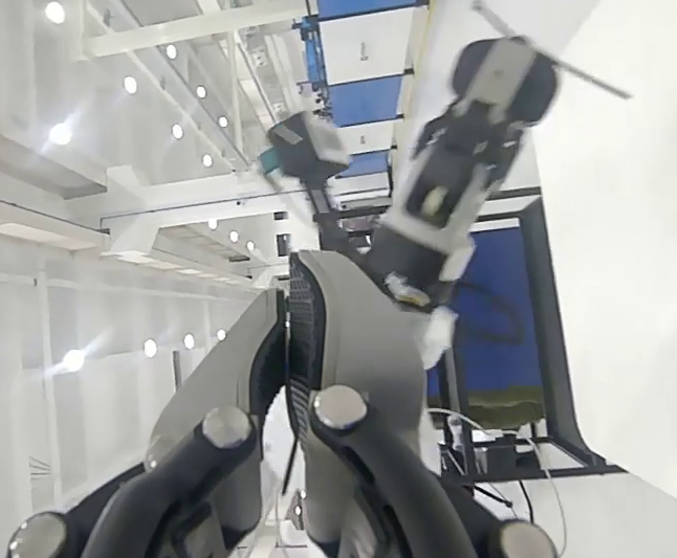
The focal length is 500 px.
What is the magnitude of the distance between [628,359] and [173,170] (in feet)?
20.514

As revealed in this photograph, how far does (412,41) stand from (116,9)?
9.785 feet

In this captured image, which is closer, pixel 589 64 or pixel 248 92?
pixel 589 64

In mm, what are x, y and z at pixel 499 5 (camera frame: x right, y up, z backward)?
(932, 1565, -3019)

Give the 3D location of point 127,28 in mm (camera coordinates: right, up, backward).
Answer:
(-2141, 2618, -4971)

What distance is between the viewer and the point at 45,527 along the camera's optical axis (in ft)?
0.223

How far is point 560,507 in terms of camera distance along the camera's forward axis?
2944 mm

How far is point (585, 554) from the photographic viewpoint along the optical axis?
8.534ft

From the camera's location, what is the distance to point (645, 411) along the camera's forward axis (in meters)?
0.654

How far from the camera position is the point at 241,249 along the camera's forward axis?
6.710 m

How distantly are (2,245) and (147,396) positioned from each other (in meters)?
2.425

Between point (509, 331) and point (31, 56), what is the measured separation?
4.398 m

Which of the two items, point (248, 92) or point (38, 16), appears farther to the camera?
point (248, 92)

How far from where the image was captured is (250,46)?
246.71 inches

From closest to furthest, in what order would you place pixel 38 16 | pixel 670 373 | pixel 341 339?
pixel 341 339, pixel 670 373, pixel 38 16

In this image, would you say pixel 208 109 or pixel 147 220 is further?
pixel 208 109

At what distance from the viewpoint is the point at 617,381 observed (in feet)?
2.346

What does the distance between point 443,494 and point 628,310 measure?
68.7 cm

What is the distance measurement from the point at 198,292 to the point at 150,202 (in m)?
2.138

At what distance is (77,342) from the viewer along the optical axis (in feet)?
15.180

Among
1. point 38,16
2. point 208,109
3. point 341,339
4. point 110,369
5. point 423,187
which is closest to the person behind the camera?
point 341,339

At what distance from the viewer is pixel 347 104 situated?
5.933 metres

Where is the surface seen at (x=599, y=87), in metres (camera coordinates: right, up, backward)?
(0.333, 0.243, -0.683)
